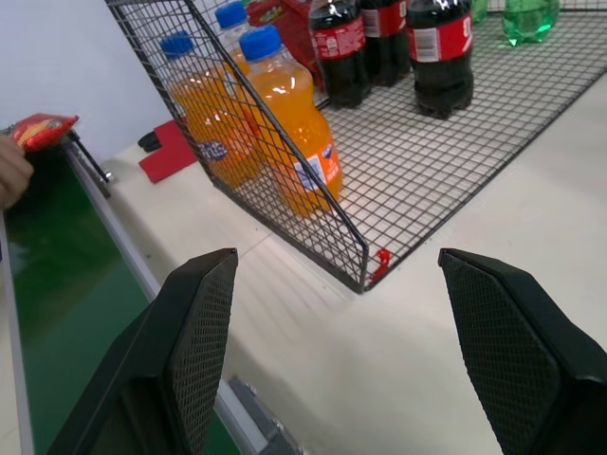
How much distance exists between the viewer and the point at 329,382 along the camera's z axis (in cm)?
23.4

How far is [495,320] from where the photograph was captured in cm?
7.6

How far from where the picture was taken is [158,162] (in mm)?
537

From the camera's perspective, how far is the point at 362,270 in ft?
0.782

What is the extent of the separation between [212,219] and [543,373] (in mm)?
368

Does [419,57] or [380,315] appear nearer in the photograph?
[380,315]

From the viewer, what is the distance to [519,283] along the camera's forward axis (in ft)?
0.241

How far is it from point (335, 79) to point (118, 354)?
1.436 ft

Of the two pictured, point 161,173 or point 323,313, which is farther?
point 161,173

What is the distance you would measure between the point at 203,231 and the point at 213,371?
12.78 inches

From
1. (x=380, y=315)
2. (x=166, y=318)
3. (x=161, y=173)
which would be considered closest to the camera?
(x=166, y=318)

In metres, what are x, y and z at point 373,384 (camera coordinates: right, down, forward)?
(0.041, 0.093, 0.225)

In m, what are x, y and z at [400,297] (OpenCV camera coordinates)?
(0.067, 0.047, 0.263)

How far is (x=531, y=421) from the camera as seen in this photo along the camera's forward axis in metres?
0.065

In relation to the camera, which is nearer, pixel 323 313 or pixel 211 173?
pixel 323 313

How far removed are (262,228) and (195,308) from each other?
295 mm

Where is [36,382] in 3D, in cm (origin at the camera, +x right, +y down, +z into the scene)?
(-14.9, 8.5, 20.7)

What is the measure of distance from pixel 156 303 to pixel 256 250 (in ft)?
0.901

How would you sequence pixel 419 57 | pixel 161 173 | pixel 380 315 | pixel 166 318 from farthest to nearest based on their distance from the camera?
pixel 161 173, pixel 419 57, pixel 380 315, pixel 166 318

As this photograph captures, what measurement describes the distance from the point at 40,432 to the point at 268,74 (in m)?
0.256

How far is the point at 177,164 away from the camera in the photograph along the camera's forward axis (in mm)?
519

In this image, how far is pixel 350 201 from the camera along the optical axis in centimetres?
35.4

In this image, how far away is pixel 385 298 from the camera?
266mm
